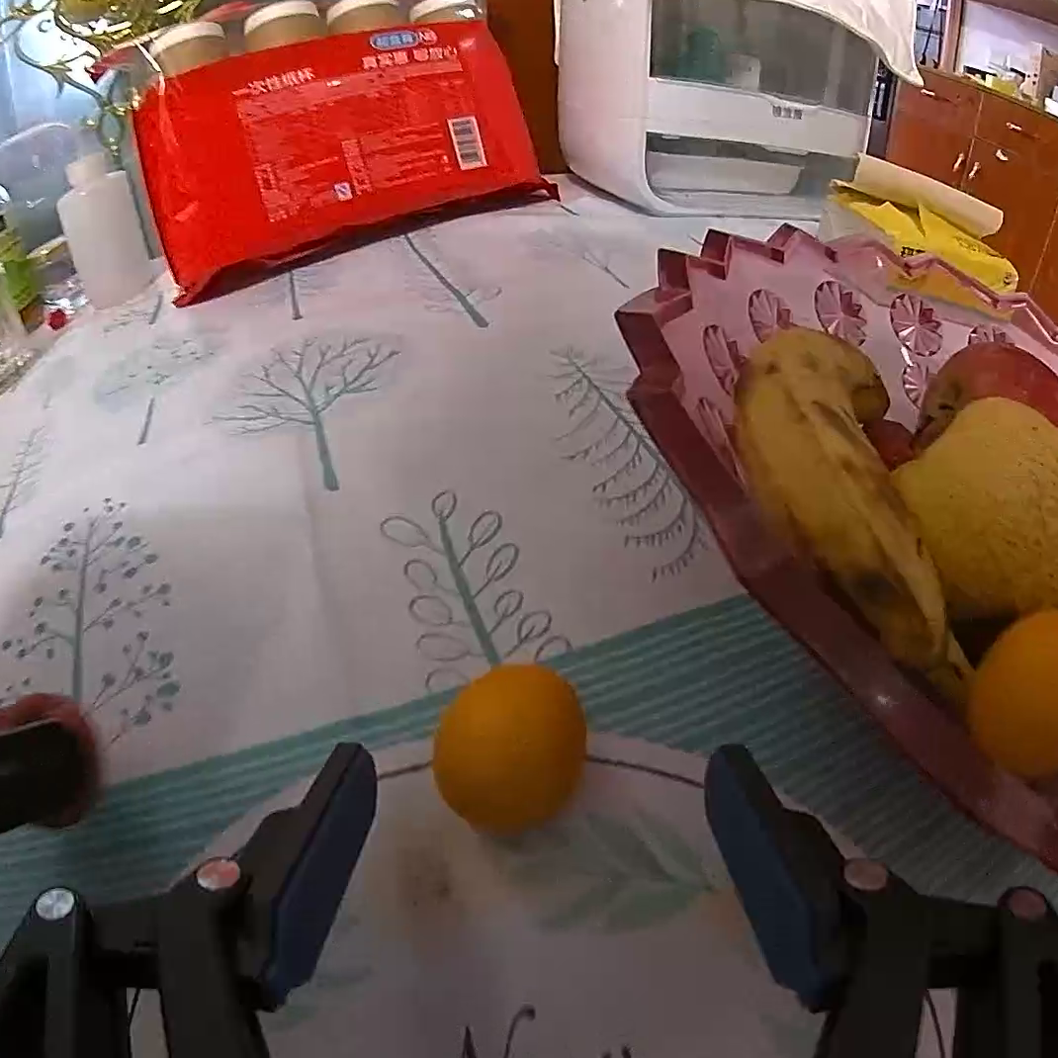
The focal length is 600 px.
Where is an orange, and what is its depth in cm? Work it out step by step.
Pixel: (512, 748)
Edges: (509, 663), (509, 837)
Size in the image = 837 - 663 = 174 px
True size ~ 3.6 cm
Depth = focal length * true size / size in the image = 600 * 3.6 / 174 = 12.4 cm
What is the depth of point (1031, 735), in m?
0.084
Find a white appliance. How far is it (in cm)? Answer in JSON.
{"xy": [695, 90], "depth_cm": 29.9}
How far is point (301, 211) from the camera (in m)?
0.304
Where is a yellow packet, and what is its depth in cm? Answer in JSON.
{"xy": [934, 238], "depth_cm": 29.3}
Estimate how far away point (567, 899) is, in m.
0.118
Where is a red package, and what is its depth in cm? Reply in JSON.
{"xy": [329, 151], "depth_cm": 29.3}
